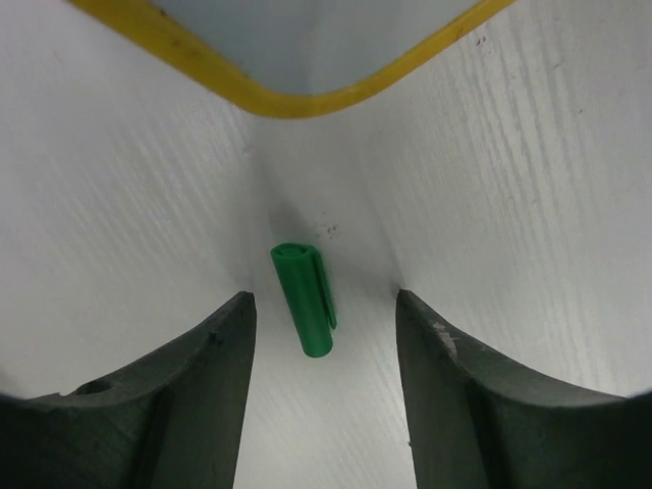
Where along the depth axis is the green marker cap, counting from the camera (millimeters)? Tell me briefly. Seen from the camera, the green marker cap lies at a depth of 133 millimetres.
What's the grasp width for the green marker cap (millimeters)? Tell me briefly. Side to side, the width of the green marker cap is about 14 millimetres.
